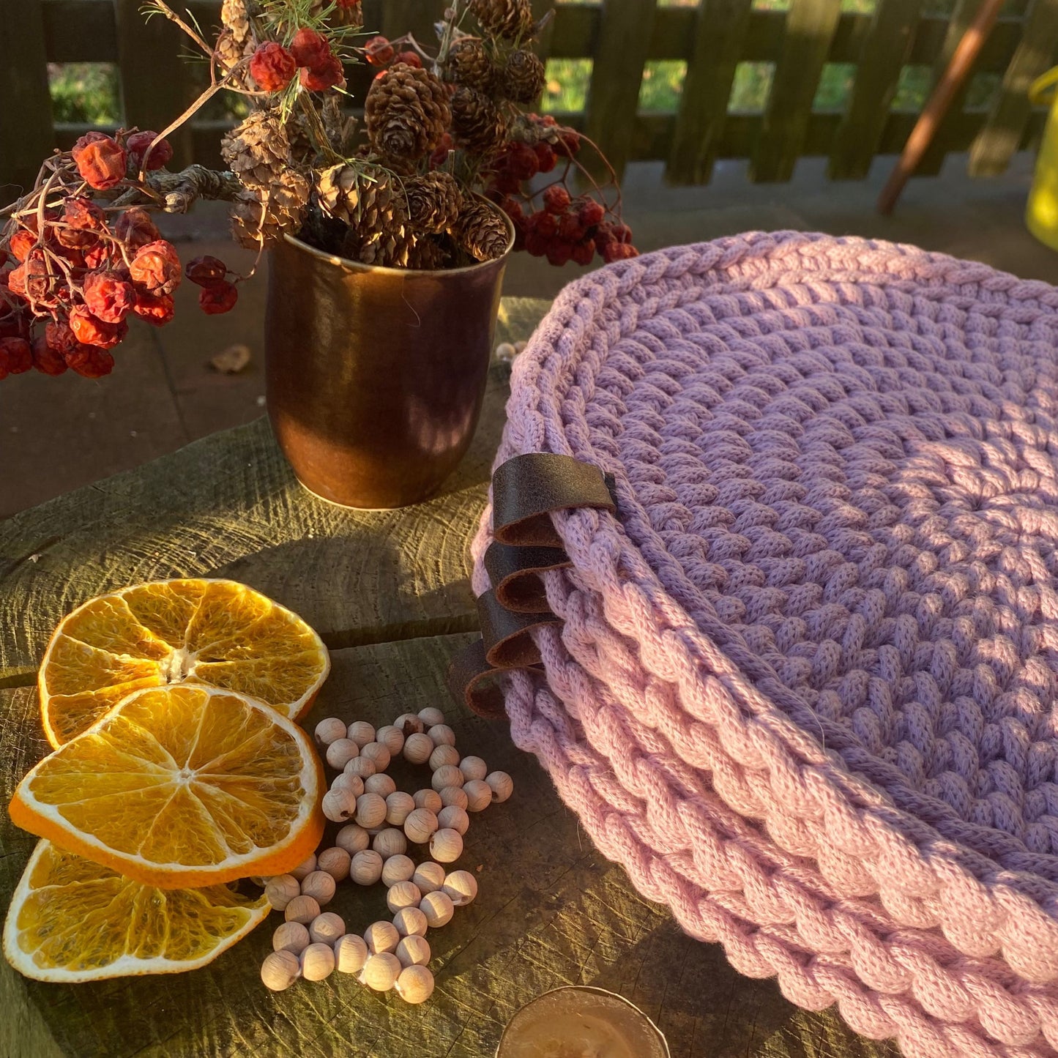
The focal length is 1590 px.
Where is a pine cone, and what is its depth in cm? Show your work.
Position in the image: (367, 214)
Edges: (333, 165), (403, 266)
Size in the image = √((403 - 333)² + (266 - 165)²) = 123 px
Physical size ≈ 3.7 cm
Distance from the camera = focal length · physical size / size in the image = 1590 · 3.7 / 123 = 47.8 cm
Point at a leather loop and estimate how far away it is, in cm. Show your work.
Position in the image: (543, 495)
Edges: (492, 514), (611, 477)
Size in the image = √((611 - 492)² + (514 - 477)²) = 125 px
Physical size ≈ 3.4 cm
Distance from the camera = focal length · physical size / size in the image = 1590 · 3.4 / 125 = 43.2 cm
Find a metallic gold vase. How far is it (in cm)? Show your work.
Position in the image: (375, 370)
Edges: (370, 506), (381, 269)
Size in the image = √((381 - 370)² + (506 - 269)²) = 237 px
Physical size ≈ 7.9 cm
Distance from the camera = focal length · physical size / size in the image = 1590 · 7.9 / 237 = 53.0 cm
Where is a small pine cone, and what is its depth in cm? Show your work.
Position in the image: (405, 113)
Edges: (399, 162), (413, 66)
Size in the image = √((413 - 399)² + (162 - 66)²) = 97 px
Physical size ≈ 2.9 cm
Distance from the camera = focal length · physical size / size in the image = 1590 · 2.9 / 97 = 47.5 cm
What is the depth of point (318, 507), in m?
0.574
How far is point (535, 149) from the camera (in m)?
0.573
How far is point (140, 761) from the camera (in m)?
0.451
